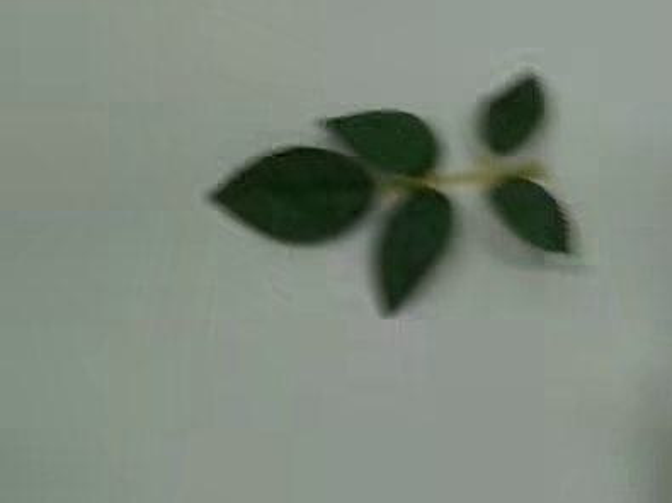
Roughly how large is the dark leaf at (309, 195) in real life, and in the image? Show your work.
Physical size ≈ 7.3 cm
Edge pixels: (215, 195), (373, 195)
Size in pixels = 373 − 215 = 158 px
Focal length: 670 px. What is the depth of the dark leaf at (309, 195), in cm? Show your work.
Depth = focal length × physical size / size in pixels = 670 × 7.3 / 158 = 31.0 cm
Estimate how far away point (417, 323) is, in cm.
29.3
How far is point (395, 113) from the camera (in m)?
0.306
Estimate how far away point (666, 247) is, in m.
0.295
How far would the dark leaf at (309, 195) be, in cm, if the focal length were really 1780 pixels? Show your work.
Depth = focal length × physical size / size in pixels = 1780 × 7.3 / 158 = 82.2 cm
